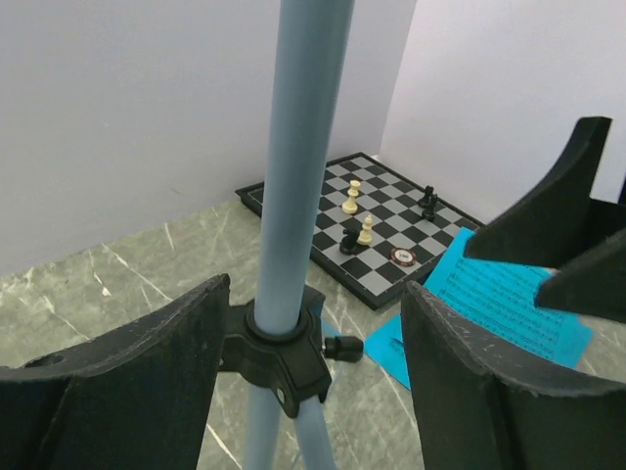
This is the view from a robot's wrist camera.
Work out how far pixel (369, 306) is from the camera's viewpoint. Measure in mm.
Roughly 557 millimetres
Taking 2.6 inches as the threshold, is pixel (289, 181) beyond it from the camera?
Yep
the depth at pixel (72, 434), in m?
Roughly 0.061 metres
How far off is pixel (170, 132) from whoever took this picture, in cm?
Roughly 58.1 centimetres
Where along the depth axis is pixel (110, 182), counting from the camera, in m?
Roughly 0.559 metres
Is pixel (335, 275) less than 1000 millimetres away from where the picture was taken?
Yep
